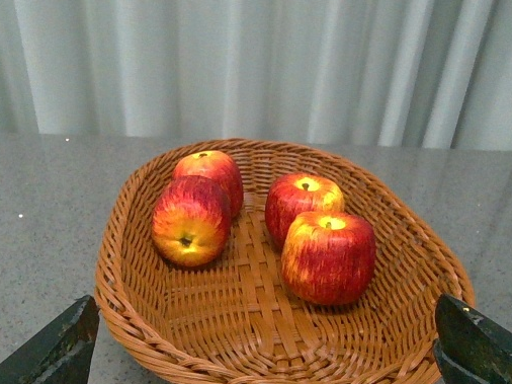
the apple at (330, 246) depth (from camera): 10.7 in
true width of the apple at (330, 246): 2.5 in
